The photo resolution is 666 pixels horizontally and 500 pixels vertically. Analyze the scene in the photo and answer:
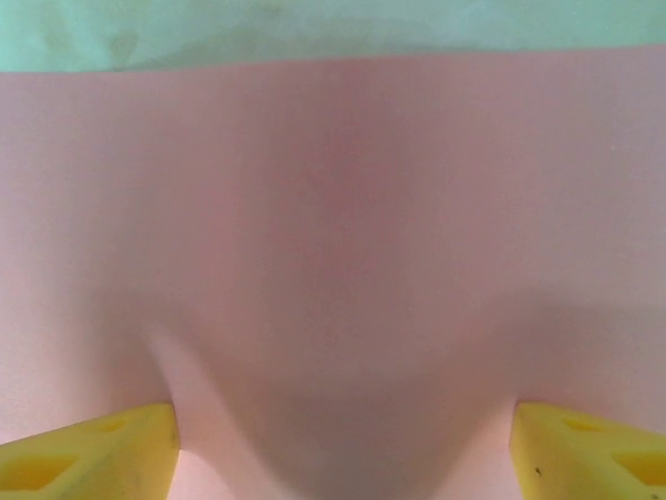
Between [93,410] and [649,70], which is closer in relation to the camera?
[649,70]

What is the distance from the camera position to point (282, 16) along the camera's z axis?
0.066 m

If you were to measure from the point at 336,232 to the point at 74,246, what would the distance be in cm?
4.7

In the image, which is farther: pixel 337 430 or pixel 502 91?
pixel 337 430

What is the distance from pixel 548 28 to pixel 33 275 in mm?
97

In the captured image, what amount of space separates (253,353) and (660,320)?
7.9cm

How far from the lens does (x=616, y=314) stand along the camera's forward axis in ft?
0.268

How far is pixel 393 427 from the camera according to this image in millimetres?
91

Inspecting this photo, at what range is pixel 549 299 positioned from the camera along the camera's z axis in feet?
0.265

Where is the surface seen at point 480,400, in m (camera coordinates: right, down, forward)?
(0.030, 0.031, 0.089)

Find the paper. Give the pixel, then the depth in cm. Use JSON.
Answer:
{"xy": [343, 207], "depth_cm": 7.6}

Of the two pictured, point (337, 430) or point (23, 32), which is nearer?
point (23, 32)

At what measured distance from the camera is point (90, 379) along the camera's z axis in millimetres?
88

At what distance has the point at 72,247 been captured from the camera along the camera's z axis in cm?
7.9

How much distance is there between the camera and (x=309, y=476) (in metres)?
0.096

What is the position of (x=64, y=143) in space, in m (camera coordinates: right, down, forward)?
(-0.044, -0.017, 0.073)

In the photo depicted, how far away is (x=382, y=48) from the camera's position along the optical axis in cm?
6.8
